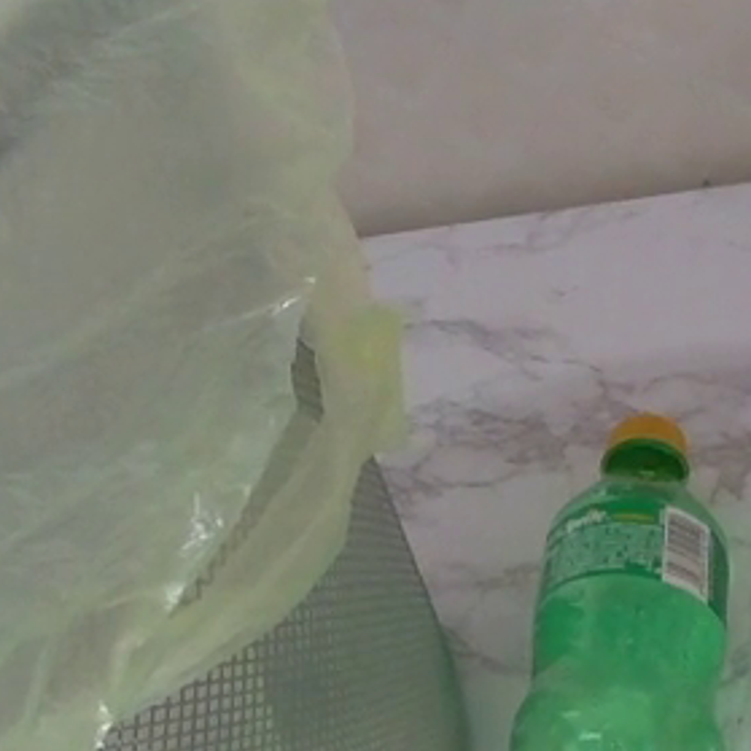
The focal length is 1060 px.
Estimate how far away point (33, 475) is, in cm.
11.3
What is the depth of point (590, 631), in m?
0.31
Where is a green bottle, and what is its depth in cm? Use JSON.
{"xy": [615, 741], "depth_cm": 28.8}
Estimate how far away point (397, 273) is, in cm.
53.8
